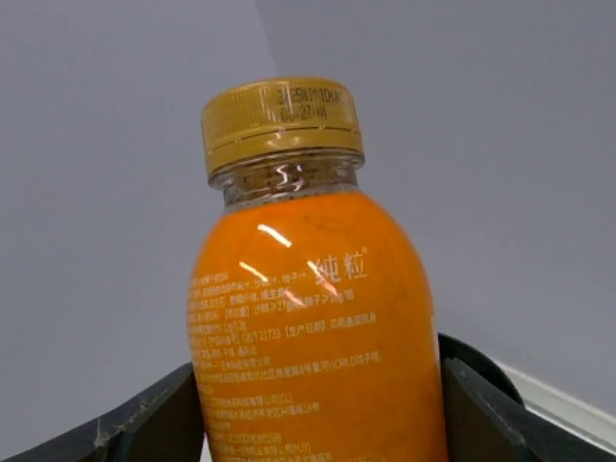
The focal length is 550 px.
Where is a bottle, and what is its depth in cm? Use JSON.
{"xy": [312, 334], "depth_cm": 10.8}
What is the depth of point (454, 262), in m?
0.64
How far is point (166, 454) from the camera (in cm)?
11.2
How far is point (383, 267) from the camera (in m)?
0.12
